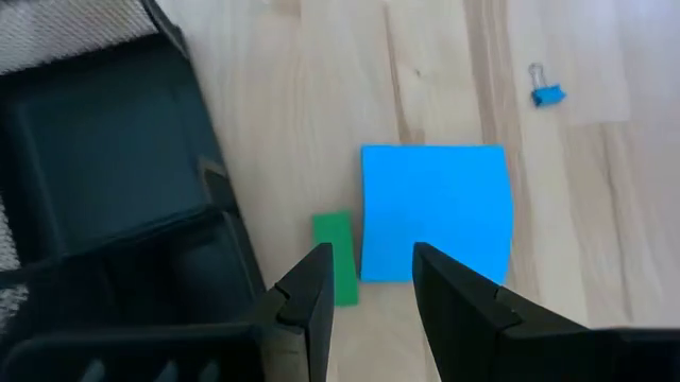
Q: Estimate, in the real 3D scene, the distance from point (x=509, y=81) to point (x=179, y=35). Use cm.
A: 18.2 centimetres
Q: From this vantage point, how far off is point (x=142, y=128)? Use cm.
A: 17.7 centimetres
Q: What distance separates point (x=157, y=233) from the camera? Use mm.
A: 171 millimetres
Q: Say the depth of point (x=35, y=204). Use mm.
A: 171 millimetres
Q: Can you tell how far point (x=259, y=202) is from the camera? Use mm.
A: 178 millimetres
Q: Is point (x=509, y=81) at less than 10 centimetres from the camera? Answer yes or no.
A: no
